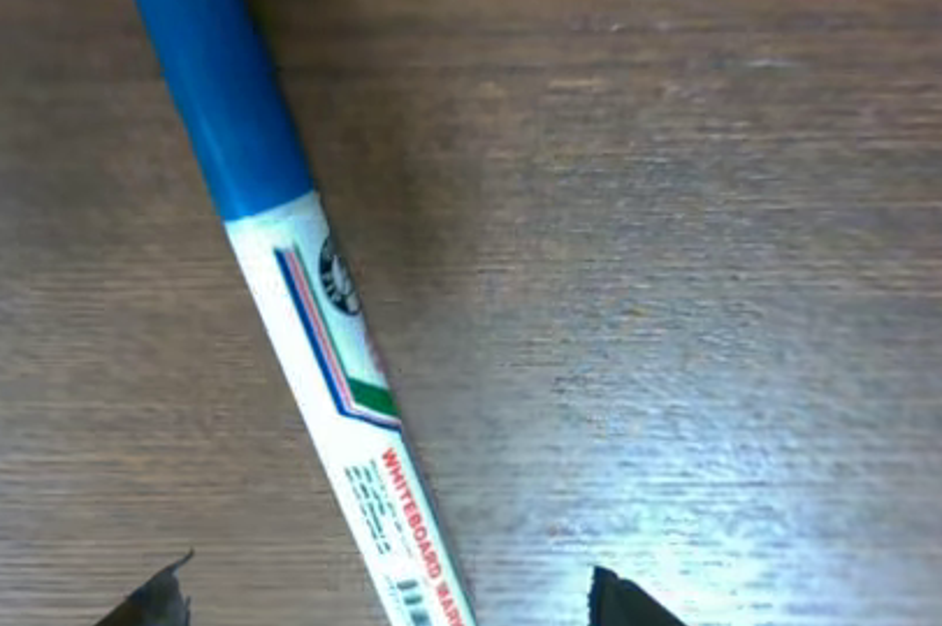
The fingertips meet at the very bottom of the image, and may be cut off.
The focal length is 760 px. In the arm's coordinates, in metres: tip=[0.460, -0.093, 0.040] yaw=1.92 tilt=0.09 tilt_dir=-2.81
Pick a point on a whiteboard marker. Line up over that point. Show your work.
Whiteboard marker: pixel (328, 341)
Going straight down, the gripper lands at: (394, 478)
Error right in the image: about -0.011 m
Error up in the image: about 0.024 m
Image right, in the arm's axes = (cos(yaw), sin(yaw)) = (cos(1.92), sin(1.92)) = (-0.342, 0.940)
Image up, in the arm's axes = (-sin(yaw), cos(yaw)) = (-0.940, -0.342)
Move = error right * image right + error up * image up = -0.011 * (-0.342, 0.940) + 0.024 * (-0.940, -0.342) = (-0.019, -0.019) m
New position = tip + move = (0.460, -0.093) + (-0.019, -0.019) = (0.441, -0.112) m
Length of the move = sqrt((-0.019)^2 + (-0.019)^2) = 0.027 m
Lined up to begin with (within 0.02 m)? 0.027 >= 0.02, so no
